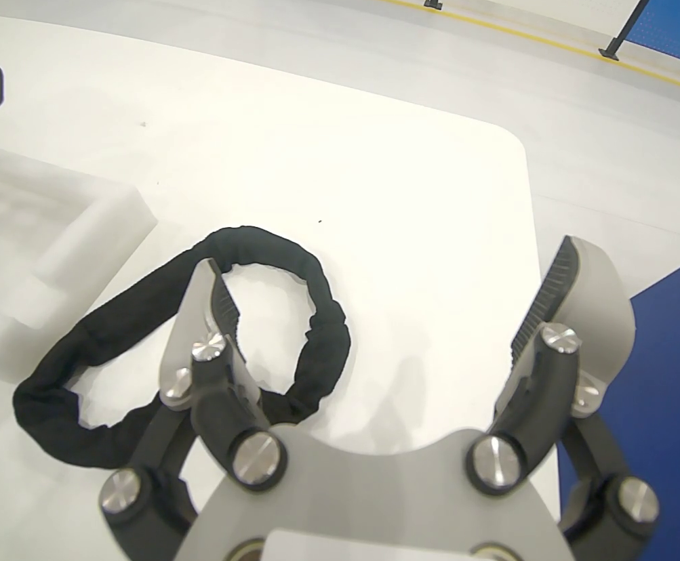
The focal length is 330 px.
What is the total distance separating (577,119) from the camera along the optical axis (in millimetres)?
1544

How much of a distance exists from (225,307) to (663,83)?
11.043 feet

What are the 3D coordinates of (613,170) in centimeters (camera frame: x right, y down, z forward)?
(132.0, -51.9, 134.3)

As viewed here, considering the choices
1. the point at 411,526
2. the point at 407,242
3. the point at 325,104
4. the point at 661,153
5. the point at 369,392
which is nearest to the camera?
the point at 411,526

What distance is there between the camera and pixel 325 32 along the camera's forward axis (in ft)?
6.03

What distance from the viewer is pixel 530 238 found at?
0.34m

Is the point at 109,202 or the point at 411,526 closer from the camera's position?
the point at 411,526

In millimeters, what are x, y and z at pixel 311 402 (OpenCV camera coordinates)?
(-18, 83, 234)

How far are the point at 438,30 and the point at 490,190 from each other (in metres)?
2.38

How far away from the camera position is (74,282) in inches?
10.34

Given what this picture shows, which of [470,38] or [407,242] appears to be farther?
[470,38]

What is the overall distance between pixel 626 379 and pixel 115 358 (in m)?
0.56

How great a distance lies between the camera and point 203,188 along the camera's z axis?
340 mm

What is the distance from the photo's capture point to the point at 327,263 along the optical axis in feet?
1.01

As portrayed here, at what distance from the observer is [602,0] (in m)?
1.78

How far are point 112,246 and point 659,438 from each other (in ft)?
1.86

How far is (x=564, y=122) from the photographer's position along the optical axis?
1.52 metres
